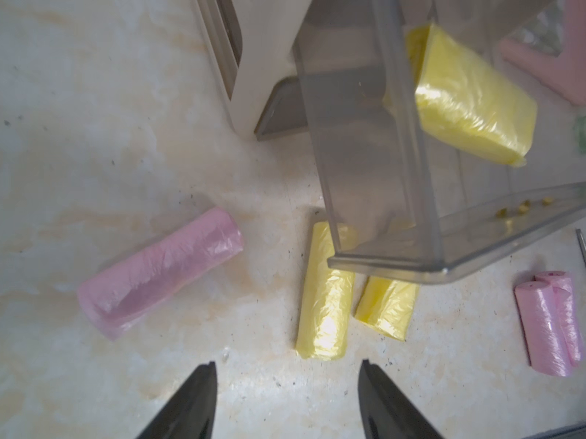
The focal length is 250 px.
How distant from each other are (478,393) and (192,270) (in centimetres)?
33.1

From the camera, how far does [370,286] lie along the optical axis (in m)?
0.225

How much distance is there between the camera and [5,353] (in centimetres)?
13.1

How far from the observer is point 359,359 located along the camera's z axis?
222mm

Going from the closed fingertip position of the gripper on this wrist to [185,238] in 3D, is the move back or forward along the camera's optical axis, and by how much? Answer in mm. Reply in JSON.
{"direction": "forward", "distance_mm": 63}

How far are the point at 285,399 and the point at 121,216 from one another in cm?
17.9

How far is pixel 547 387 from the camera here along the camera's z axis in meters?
0.324

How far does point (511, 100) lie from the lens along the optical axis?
14.5 cm

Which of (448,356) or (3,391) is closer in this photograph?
(3,391)

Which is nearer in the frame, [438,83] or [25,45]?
[438,83]

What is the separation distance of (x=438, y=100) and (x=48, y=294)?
242 millimetres

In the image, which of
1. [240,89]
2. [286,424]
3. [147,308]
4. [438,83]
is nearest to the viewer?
[438,83]

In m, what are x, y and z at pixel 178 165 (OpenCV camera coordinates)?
(-0.086, -0.037, 0.183)

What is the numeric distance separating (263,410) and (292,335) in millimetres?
56

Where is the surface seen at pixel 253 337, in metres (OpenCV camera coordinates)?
(-0.031, 0.087, 0.186)

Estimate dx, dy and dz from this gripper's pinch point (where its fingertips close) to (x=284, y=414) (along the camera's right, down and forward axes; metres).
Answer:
(-0.003, 0.090, 0.096)

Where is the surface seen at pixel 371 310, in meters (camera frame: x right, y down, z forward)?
(0.067, 0.074, 0.213)

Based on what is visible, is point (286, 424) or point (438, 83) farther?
point (286, 424)

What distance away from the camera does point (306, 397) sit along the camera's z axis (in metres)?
0.197

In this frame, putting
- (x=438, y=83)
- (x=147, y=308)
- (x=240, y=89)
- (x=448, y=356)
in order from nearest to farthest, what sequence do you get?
(x=438, y=83)
(x=147, y=308)
(x=240, y=89)
(x=448, y=356)

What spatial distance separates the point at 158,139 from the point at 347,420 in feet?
0.870

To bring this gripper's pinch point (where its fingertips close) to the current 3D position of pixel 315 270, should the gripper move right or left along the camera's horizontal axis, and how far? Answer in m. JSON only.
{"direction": "right", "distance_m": 0.022}

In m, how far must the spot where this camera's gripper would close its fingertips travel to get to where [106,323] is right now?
0.108

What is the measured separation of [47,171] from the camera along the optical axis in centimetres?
15.1

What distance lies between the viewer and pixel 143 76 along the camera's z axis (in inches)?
7.14

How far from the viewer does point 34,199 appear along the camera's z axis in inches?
5.78

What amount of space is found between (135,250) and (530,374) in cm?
46.4
